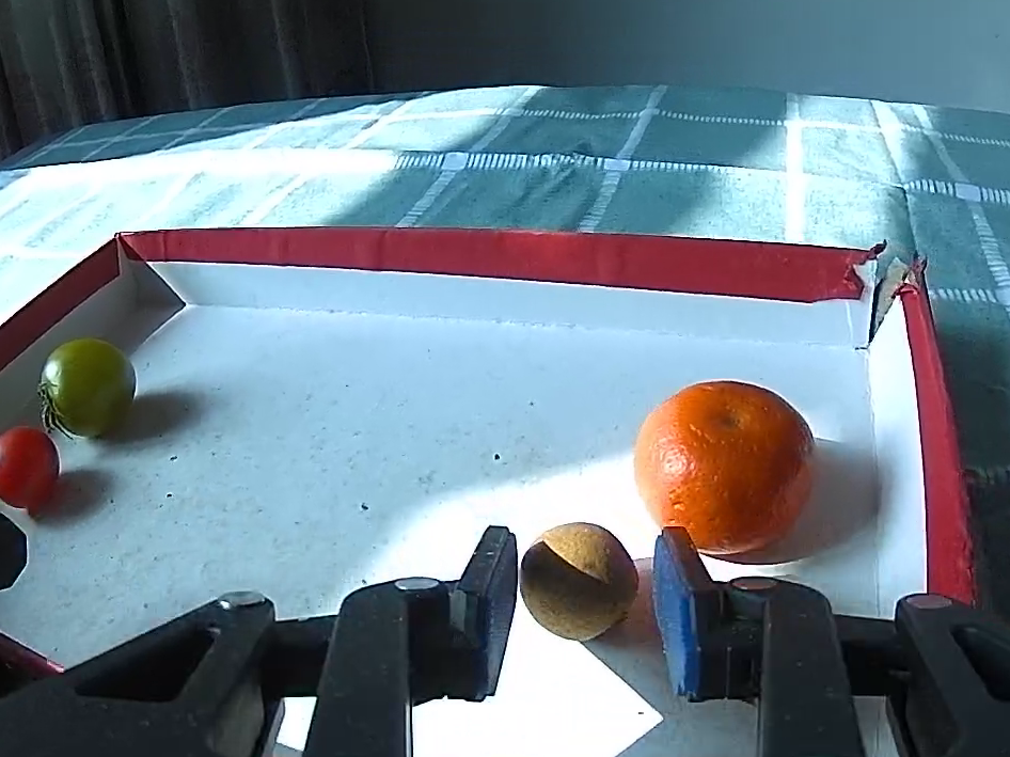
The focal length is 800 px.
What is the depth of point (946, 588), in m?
0.144
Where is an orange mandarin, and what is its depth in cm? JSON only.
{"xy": [723, 464], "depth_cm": 17.8}
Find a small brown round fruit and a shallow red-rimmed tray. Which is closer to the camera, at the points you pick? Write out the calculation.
Small brown round fruit: at (579, 579), depth ~ 14.4 cm
Shallow red-rimmed tray: at (488, 254), depth ~ 27.6 cm
Depths: 14.4 < 27.6
Closer: small brown round fruit
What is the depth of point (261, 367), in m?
0.271
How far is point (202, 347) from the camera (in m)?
0.288
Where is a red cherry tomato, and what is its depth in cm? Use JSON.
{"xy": [24, 464], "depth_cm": 20.5}
